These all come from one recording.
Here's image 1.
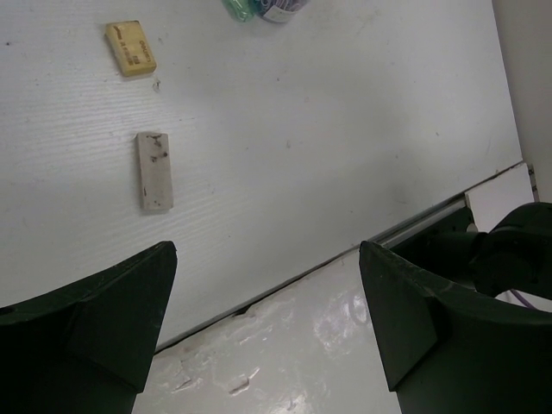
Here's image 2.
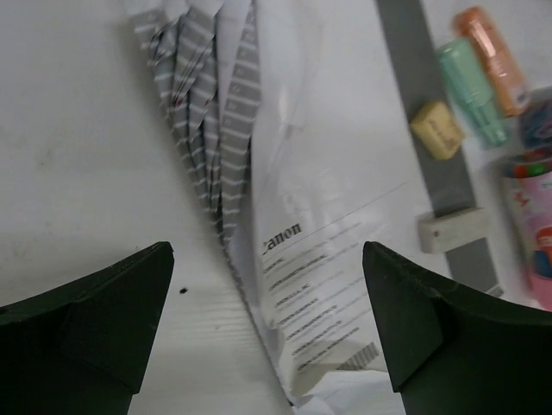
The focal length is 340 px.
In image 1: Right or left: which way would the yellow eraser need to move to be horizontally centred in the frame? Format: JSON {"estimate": "right"}
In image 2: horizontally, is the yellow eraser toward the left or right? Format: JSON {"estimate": "right"}
